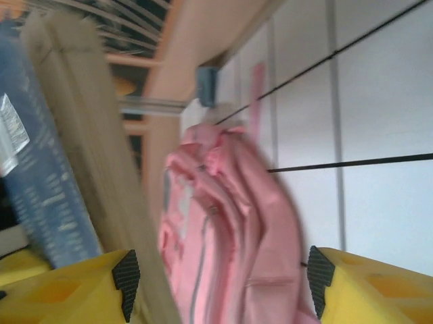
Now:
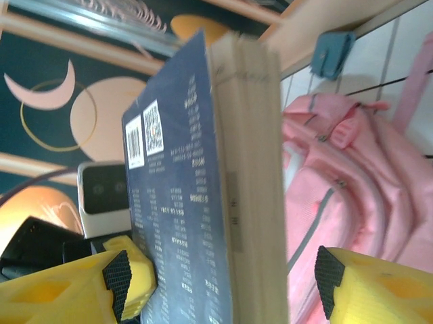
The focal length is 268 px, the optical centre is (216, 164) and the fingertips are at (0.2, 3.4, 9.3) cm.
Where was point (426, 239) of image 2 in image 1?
[267, 247]
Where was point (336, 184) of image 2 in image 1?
[209, 211]
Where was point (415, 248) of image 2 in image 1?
[261, 257]
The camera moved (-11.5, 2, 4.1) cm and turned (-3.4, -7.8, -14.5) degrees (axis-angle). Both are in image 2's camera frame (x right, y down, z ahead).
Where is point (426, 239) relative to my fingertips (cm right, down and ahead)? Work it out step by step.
In image 1: (267, 247)
Lens distortion: small
With the camera's turn undone = (267, 247) rotated by (3.4, 7.8, 14.5) degrees = (283, 247)
Parallax in x = 283 - 426 = -143 px
Pixels from centre = 283 - 216 = 67 px
Depth = (focal length * move right - pixels from centre * move ahead) / parallax = (268 * (-11.5) - 67 * 4.1) / (-143) = (-3082 - 274.7) / (-143) = -3356.7 / (-143) = 23.5 cm
Right of the camera ≈ 18.7 cm
Down from the camera ≈ 6.6 cm
Offset = (right, down, depth) - fingertips = (18.7, 6.6, 23.5) - (0.2, 3.4, 9.3) = (18.5, 3.2, 14.2) cm
Would closing now pinch that exact spot? no
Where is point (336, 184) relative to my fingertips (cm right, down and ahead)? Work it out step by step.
In image 1: (209, 211)
Lens distortion: small
With the camera's turn undone = (209, 211) rotated by (3.4, 7.8, 14.5) degrees = (236, 196)
Parallax in x = 236 - 336 = -100 px
Pixels from centre = 236 - 216 = 20 px
Depth = (focal length * move right - pixels from centre * move ahead) / parallax = (268 * (-11.5) - 20 * 4.1) / (-100) = (-3082 - 82) / (-100) = -3164 / (-100) = 31.6 cm
Right of the camera ≈ 14.3 cm
Down from the camera ≈ 2.4 cm
Offset = (right, down, depth) - fingertips = (14.3, 2.4, 31.6) - (0.2, 3.4, 9.3) = (14.1, -1.0, 22.3) cm
Would closing now pinch that exact spot? no
